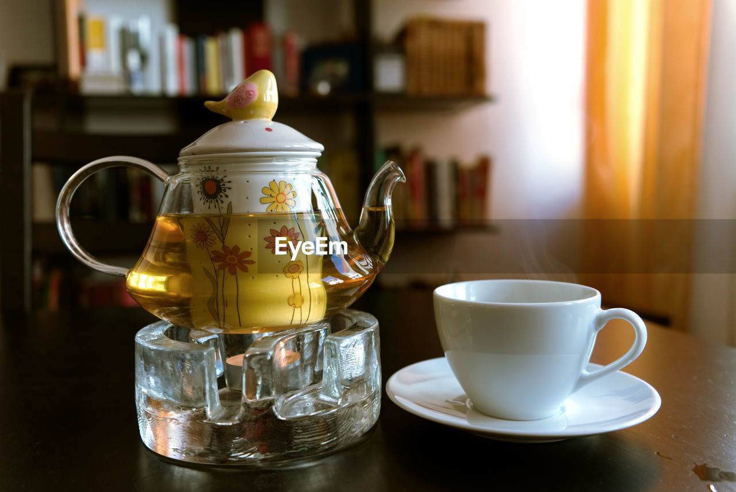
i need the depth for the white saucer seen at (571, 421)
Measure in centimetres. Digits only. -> 48.1
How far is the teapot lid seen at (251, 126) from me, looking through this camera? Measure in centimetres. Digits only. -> 49.9
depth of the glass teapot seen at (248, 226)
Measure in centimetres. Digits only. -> 48.6
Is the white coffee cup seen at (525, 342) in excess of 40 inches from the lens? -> no
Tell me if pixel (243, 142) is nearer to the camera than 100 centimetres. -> yes
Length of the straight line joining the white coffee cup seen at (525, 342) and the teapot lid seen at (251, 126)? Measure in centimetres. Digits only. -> 18.7
